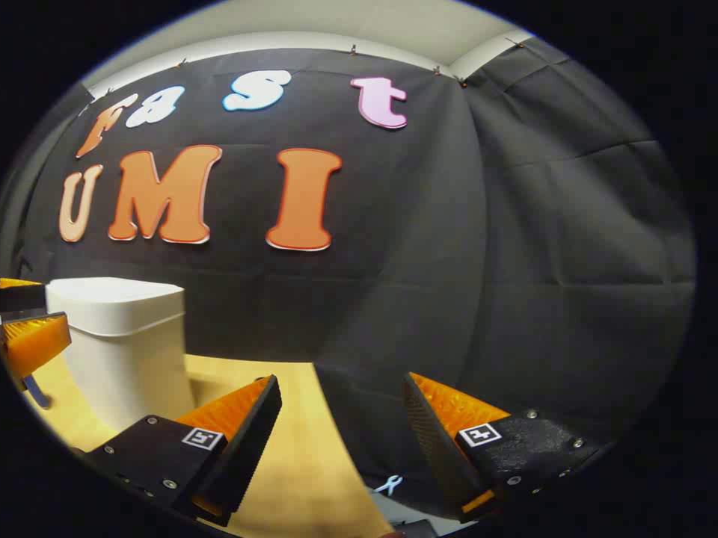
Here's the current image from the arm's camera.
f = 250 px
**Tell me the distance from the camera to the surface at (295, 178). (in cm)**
54.3 cm

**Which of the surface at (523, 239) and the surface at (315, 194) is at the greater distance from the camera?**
The surface at (315, 194)

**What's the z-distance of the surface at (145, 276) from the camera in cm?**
46.2 cm

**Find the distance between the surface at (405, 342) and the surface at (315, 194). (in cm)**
48.8 cm

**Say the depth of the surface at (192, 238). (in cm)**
49.3 cm

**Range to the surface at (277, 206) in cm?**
54.5 cm

